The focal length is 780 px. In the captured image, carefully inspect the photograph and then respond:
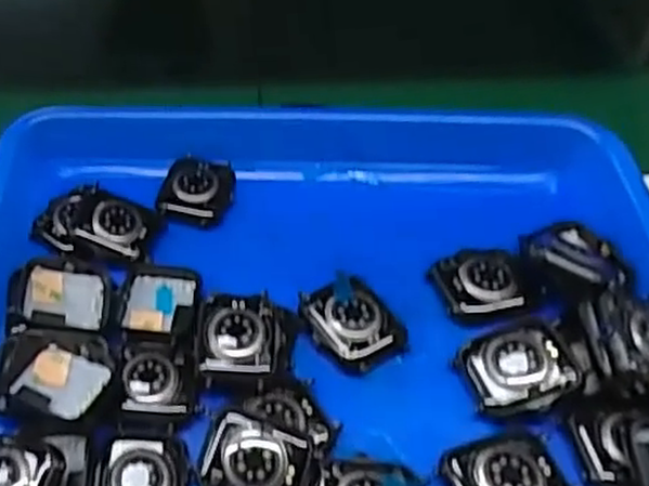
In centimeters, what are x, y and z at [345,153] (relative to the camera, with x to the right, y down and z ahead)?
(0.8, -5.1, 45.0)

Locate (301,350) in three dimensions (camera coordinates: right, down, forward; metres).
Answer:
(-0.013, 0.047, 0.362)

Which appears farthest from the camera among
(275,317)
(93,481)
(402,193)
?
(402,193)

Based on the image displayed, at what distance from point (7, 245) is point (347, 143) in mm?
196

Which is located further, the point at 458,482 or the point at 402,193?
the point at 402,193

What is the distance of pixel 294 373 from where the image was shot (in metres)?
0.35

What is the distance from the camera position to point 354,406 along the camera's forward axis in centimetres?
35.0

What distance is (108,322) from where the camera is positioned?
13.81 inches

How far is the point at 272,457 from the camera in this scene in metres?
0.32

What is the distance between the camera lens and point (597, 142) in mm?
439

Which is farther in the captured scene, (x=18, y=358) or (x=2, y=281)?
(x=2, y=281)

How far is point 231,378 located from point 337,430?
0.05 metres

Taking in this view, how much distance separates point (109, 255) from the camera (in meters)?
0.37

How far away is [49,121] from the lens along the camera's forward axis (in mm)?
401

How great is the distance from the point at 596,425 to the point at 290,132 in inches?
7.99

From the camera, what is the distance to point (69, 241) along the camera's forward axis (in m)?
0.38

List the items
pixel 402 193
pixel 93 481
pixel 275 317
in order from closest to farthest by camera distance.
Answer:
pixel 93 481, pixel 275 317, pixel 402 193

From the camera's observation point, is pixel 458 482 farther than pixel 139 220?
No

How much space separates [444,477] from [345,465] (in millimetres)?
39

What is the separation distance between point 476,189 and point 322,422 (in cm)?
16.8

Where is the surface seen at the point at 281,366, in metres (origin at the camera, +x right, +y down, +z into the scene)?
(-0.021, 0.053, 0.347)

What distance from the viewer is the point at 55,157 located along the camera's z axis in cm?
40.6

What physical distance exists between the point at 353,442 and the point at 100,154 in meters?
0.21
